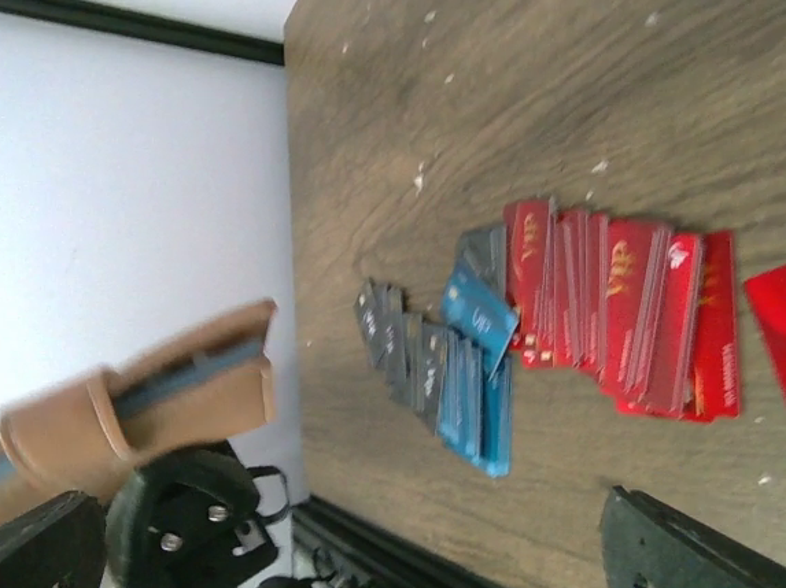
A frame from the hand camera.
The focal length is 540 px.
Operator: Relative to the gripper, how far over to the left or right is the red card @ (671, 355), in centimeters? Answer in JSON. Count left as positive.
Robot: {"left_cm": -16}
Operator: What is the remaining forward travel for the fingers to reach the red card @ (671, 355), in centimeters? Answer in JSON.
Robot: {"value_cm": 16}
